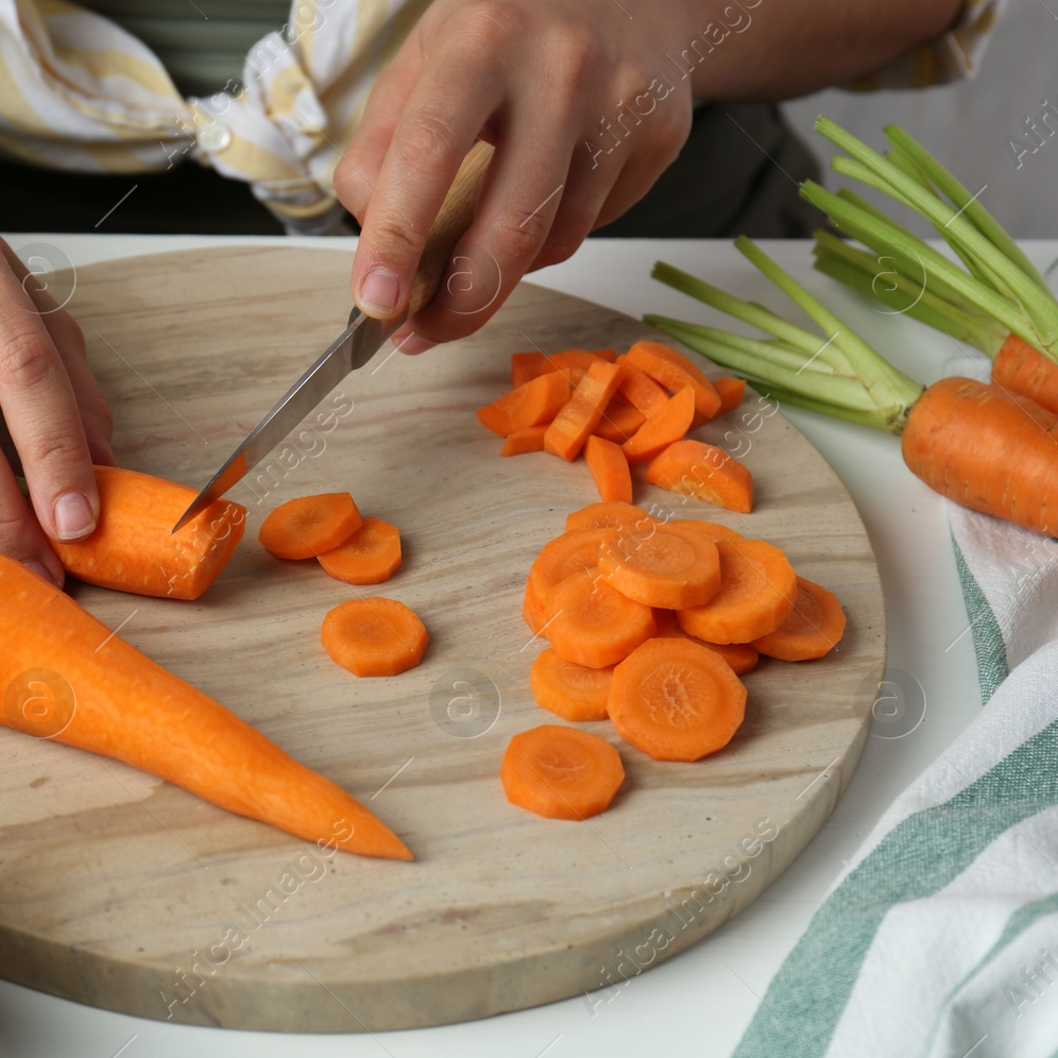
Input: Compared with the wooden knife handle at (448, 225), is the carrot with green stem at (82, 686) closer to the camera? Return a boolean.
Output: True
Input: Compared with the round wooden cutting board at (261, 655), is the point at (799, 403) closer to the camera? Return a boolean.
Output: False
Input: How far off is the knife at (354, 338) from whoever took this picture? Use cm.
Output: Maybe 52.4 centimeters.
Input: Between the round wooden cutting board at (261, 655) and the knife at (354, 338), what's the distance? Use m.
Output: approx 0.091 meters
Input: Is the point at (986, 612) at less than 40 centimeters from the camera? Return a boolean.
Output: False
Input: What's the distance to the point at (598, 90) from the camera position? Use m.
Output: About 0.558 meters from the camera.
